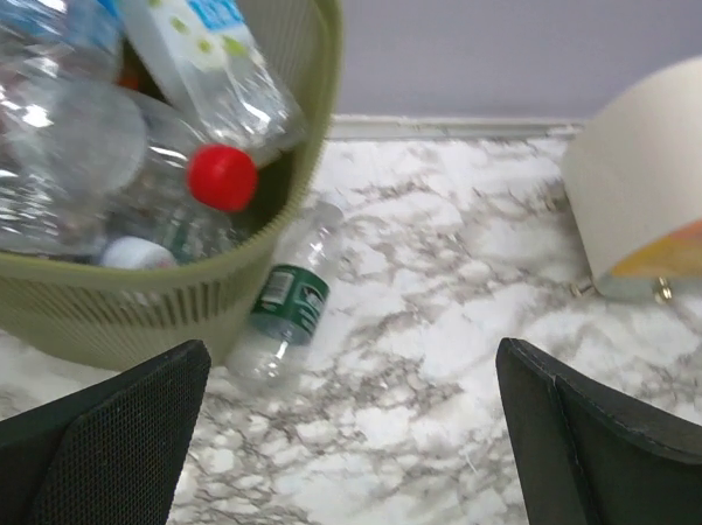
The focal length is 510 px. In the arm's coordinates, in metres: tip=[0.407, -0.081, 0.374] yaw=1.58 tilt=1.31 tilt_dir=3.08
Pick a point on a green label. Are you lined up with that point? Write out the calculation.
Green label: pixel (293, 294)
Spot straight below the gripper: (257, 461)
Error right in the image ≈ 0.015 m
Error up in the image ≈ 0.141 m
Image right, in the arm's axes = (cos(yaw), sin(yaw)) = (cos(1.58), sin(1.58)) = (-0.009, 1.000)
Image up, in the arm's axes = (-sin(yaw), cos(yaw)) = (-1.000, -0.009)
Move = error right × image right + error up × image up = 0.015 × (-0.009, 1.000) + 0.141 × (-1.000, -0.009) = (-0.141, 0.014) m
Goal = tip + move = (0.407, -0.081) + (-0.141, 0.014) = (0.266, -0.067) m
Length of the move = √((-0.141)² + 0.014²) = 0.142 m
Lined up (within 0.02 m)? 0.142 ≥ 0.02, so no
